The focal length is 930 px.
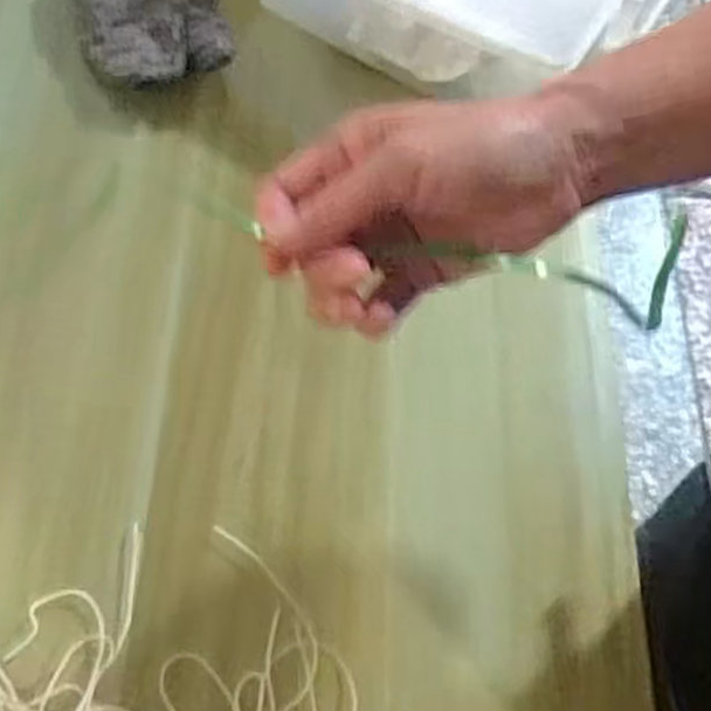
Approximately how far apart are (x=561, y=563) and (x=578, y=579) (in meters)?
0.012

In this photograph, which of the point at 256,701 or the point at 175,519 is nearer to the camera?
the point at 256,701

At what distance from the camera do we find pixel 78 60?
66.8 centimetres

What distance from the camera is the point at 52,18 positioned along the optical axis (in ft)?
2.212

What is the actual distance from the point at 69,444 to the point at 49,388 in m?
0.041

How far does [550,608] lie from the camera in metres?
0.559

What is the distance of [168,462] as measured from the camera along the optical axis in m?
0.598

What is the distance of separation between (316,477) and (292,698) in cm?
12.0

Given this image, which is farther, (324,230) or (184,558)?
(184,558)

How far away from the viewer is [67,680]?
20.07 inches

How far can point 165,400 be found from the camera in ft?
1.991

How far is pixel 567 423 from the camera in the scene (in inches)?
23.95

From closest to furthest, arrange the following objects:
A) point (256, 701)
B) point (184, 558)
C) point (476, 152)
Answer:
point (476, 152) → point (256, 701) → point (184, 558)

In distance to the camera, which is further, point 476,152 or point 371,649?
point 371,649

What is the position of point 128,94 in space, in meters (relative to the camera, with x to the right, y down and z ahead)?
(-0.168, -0.192, 0.661)

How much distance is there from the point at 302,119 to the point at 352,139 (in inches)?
15.07

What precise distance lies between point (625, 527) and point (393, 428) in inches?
5.86

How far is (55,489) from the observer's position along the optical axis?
595 mm

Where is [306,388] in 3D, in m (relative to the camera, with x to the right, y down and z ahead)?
(-0.030, 0.020, 0.577)

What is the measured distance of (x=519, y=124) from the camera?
34.1cm

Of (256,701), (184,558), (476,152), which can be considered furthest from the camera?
(184,558)

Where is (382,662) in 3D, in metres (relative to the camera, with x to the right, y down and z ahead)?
(0.014, 0.165, 0.531)

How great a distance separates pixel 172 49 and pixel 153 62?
0.67 inches
